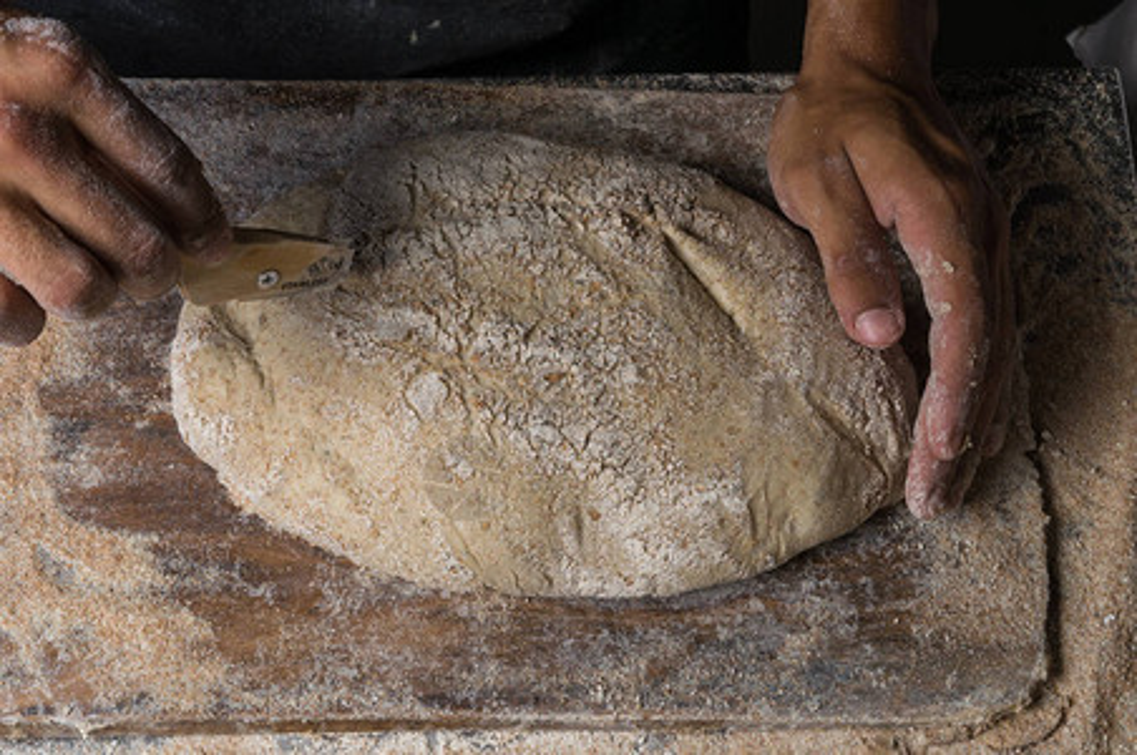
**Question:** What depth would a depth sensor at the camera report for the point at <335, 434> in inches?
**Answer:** 24.4

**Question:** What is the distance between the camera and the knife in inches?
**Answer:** 23.5

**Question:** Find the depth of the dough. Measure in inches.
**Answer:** 24.3

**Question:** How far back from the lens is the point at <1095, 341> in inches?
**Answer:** 27.7

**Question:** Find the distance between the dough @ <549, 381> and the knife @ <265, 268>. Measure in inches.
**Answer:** 4.3

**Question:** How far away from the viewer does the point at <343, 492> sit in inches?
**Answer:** 24.6

